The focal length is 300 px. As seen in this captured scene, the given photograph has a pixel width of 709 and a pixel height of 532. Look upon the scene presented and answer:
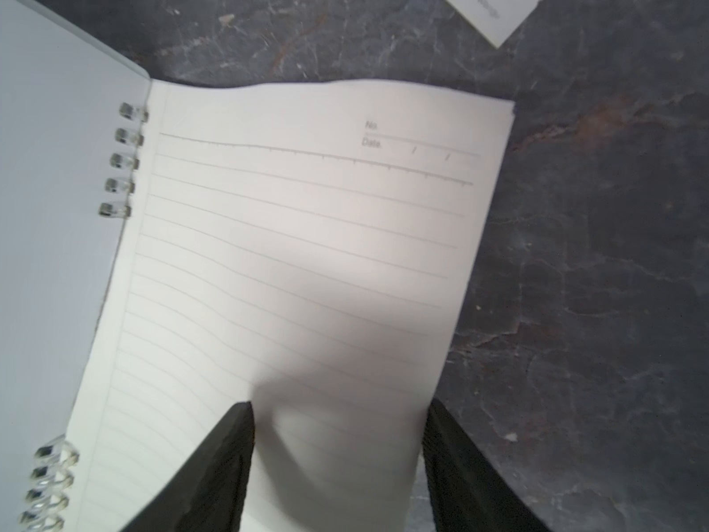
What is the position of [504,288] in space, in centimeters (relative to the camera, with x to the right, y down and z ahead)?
(5.7, 0.8, 11.9)

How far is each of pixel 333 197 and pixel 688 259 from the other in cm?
12.9

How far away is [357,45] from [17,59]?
0.373 feet

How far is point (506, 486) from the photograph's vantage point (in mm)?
66

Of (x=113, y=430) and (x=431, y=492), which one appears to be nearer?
(x=431, y=492)

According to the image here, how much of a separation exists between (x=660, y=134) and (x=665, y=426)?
0.098 metres

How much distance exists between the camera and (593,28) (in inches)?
4.54

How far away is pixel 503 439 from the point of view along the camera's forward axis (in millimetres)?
119

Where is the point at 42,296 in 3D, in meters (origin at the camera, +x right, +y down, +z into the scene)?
(-0.118, 0.011, 0.105)

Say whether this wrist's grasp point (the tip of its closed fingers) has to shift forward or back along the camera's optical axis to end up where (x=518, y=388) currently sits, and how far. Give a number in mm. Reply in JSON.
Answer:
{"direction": "forward", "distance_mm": 23}

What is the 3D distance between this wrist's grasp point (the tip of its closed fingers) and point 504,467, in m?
0.071

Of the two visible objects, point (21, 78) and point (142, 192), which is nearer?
point (21, 78)

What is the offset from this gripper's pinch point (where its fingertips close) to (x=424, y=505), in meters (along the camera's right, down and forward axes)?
(0.033, 0.039, 0.025)

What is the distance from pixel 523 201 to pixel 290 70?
0.105 m

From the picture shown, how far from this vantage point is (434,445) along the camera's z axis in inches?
3.47

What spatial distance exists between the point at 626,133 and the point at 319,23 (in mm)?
125

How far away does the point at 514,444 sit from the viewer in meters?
0.119

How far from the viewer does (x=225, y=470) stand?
0.074 metres

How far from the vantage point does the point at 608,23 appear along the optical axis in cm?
11.5

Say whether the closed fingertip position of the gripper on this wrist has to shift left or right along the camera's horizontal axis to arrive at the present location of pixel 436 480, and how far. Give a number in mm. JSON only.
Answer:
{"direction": "right", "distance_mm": 29}

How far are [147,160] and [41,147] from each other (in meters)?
0.034

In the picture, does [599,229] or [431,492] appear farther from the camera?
[599,229]

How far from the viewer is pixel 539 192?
0.385ft

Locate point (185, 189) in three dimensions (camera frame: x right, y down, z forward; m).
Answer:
(-0.072, -0.030, 0.120)

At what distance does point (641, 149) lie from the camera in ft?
0.377
